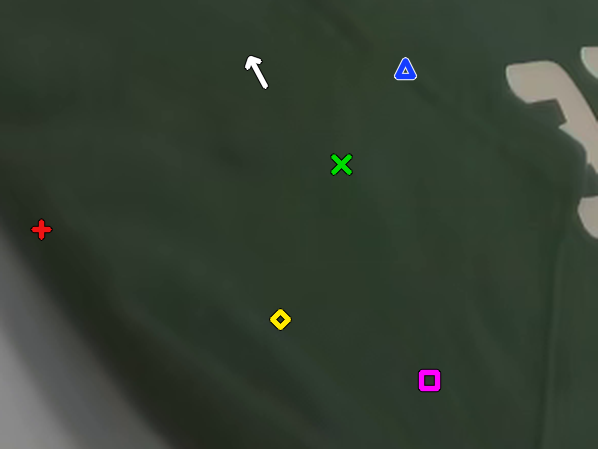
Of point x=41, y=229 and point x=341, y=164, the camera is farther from point x=341, y=164.
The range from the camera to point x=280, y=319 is 22.8 cm.
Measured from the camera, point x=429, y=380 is 24.7 cm away.
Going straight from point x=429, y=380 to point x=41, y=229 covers 8.4 cm.
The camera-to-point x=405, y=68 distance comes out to 29.4 cm.
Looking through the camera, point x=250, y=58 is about 25.9 cm away.
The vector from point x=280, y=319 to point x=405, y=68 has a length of 9.0 cm.
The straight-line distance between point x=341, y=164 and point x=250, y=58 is 2.9 cm.
